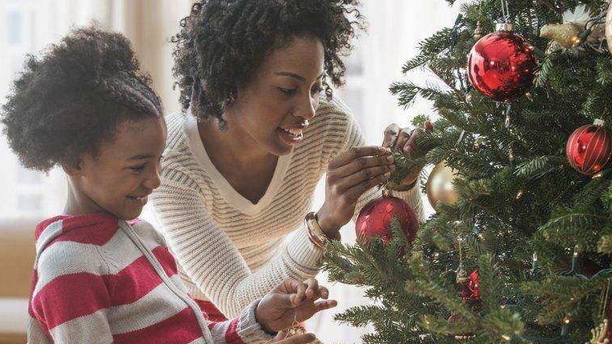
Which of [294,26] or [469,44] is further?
[294,26]

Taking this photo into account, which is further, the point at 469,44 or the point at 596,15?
the point at 469,44

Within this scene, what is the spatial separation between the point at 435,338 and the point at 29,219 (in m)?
2.31

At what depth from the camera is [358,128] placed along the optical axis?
1.50 meters

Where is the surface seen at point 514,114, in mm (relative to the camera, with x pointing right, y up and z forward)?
(247, 68, 949)

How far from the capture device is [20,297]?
281cm

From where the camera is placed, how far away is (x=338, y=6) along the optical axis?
132 cm

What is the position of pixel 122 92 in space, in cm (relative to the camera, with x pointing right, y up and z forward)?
(-25, 11, 108)

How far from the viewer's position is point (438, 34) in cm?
103

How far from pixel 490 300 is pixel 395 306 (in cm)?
22

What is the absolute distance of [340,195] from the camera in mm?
1160

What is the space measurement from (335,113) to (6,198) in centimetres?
205

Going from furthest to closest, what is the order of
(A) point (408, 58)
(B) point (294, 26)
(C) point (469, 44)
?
(A) point (408, 58), (B) point (294, 26), (C) point (469, 44)

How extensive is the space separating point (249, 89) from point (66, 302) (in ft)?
1.58

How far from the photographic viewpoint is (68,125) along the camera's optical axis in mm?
1034

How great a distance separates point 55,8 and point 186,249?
197 cm

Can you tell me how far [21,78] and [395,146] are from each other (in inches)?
20.6

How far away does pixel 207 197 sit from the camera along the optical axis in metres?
1.41

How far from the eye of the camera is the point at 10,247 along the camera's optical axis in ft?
9.33

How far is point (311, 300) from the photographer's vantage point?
43.4 inches

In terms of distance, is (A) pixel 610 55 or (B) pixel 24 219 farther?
(B) pixel 24 219

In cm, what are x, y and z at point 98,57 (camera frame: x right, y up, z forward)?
(-29, 16, 109)

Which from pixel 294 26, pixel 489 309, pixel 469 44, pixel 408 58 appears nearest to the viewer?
pixel 489 309
